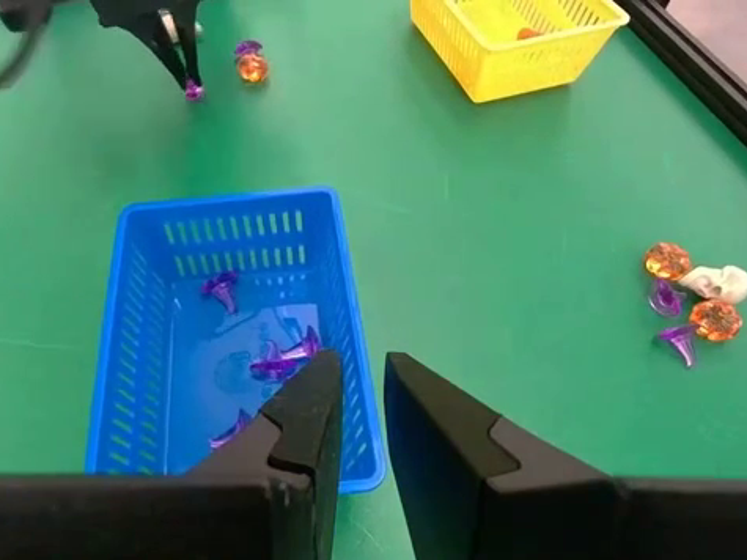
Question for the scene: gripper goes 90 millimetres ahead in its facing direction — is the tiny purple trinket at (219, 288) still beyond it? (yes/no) Yes.
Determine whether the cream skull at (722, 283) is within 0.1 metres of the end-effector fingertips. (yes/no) No.
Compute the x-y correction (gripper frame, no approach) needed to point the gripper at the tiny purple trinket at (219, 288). It's 2.6 inches to the left and 1.9 inches down in the gripper's frame.
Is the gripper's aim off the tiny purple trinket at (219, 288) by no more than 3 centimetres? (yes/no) No.
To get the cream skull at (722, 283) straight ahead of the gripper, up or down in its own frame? In the gripper frame, pointing straight at the cream skull at (722, 283) requires the gripper to move down.
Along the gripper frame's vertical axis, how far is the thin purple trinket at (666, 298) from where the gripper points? In the tool frame, the vertical correction needed to align with the thin purple trinket at (666, 298) is 2.1 inches down.
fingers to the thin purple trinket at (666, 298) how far That's about 10.4 inches.
